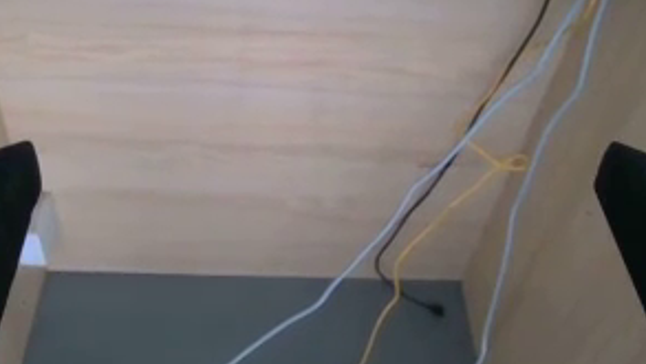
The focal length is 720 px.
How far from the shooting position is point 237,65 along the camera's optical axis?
0.953 meters

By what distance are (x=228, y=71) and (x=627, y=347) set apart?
56.7 cm

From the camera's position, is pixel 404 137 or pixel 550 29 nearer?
pixel 550 29

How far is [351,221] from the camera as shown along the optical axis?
1.185 metres

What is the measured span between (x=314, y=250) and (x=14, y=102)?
52.5cm

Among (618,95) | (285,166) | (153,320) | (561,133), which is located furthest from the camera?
(153,320)

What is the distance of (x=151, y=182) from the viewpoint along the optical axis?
3.606ft

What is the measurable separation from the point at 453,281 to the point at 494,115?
388 millimetres

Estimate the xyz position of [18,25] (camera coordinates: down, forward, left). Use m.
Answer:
(-0.191, 0.889, 0.371)

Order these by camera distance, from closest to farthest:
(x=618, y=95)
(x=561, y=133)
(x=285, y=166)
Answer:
(x=618, y=95) → (x=561, y=133) → (x=285, y=166)

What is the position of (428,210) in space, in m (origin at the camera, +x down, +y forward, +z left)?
(0.046, 1.173, -0.166)

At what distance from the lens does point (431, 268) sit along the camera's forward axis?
128.1cm

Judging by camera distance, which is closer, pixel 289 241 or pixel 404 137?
pixel 404 137

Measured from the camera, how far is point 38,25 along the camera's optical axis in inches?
35.06

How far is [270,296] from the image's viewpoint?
1.252 metres

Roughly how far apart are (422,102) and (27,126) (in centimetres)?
54.4

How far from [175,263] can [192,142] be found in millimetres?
286

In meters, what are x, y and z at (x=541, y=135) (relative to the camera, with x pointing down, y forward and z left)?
(-0.061, 1.018, -0.292)

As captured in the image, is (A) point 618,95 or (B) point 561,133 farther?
(B) point 561,133

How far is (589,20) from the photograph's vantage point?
892 millimetres

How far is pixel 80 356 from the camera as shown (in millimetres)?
1148

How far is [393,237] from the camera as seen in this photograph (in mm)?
1214

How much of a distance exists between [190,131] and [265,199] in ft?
0.577
